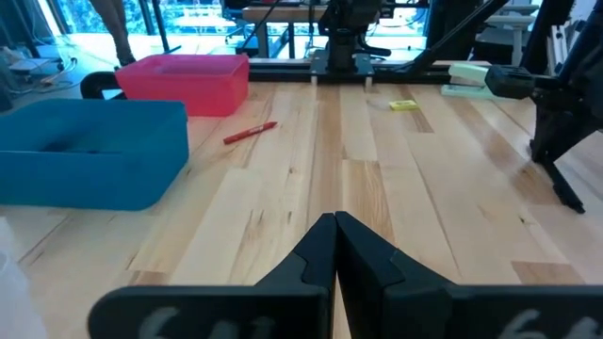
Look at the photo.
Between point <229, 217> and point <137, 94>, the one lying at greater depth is point <137, 94>.
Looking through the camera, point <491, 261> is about 241 mm away.
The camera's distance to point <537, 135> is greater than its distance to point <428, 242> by 93 mm.
